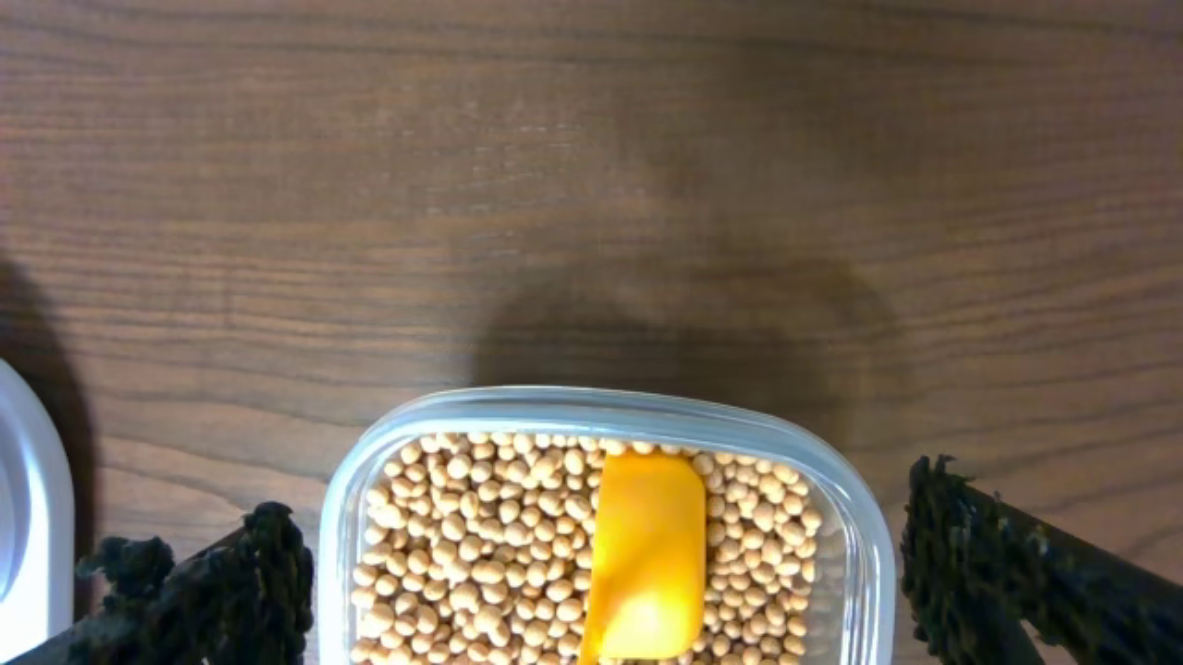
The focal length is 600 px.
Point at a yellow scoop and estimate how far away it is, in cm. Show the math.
Location: (647, 556)
Endpoints: (595, 555), (705, 568)
Size in the image = √((705 - 595)² + (568 - 555)²) = 111 px
Physical size ≈ 3.2 cm
Distance = focal length · physical size / size in the image = 600 · 3.2 / 111 = 17.3 cm
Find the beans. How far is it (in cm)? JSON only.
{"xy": [483, 556], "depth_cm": 17.7}
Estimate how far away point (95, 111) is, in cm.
24.8
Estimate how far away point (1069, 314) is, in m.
0.212
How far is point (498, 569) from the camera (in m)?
0.176
